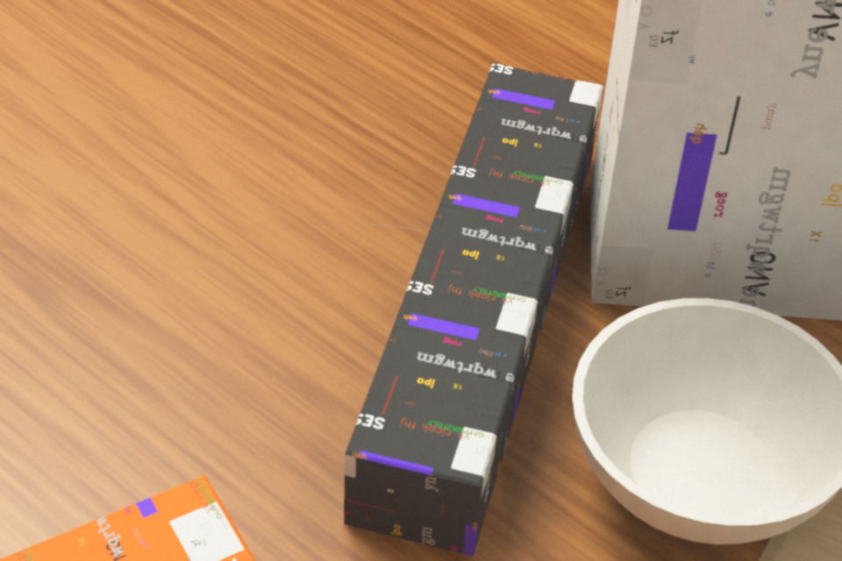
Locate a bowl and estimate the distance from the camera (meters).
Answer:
(711, 419), 0.553 meters

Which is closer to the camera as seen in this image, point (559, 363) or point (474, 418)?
point (474, 418)

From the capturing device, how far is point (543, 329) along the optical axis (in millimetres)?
583

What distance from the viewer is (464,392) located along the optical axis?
0.516m

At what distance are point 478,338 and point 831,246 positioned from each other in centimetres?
12.4

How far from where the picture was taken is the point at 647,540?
526 millimetres

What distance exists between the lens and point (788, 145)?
1.752 ft

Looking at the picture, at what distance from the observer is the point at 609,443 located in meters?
0.537

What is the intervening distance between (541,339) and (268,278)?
95mm

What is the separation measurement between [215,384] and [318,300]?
0.049 m

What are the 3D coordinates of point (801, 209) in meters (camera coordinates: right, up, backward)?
(0.121, 0.023, -0.553)

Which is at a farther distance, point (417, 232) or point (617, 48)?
point (417, 232)

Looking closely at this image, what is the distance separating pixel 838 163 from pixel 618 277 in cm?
8.4

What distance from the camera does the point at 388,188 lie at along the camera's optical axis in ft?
2.055

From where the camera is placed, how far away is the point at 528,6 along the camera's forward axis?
2.302 ft

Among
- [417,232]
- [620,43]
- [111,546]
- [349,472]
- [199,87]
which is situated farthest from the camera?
[199,87]

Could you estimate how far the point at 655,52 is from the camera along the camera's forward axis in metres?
0.511

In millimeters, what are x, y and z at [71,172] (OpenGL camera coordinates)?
(-126, 39, -625)
